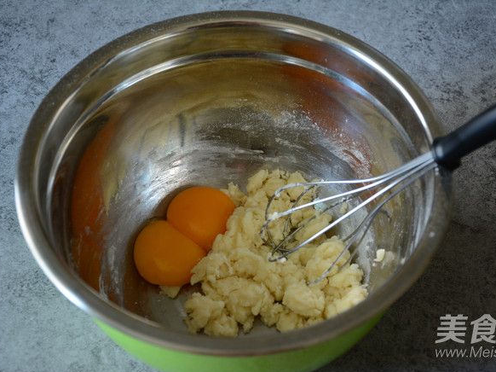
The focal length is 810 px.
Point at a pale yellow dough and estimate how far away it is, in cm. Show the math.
Position in the image: (264, 279)
Endpoints: (184, 306), (339, 240)
Size in the image = √((339 - 184)² + (306 - 240)²) = 168 px
True size ≈ 9.0 cm
Depth = focal length × true size / size in the image = 810 × 9.0 / 168 = 43.4 cm
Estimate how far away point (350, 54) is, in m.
0.422
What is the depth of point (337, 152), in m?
0.471
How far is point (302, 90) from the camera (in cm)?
46.0
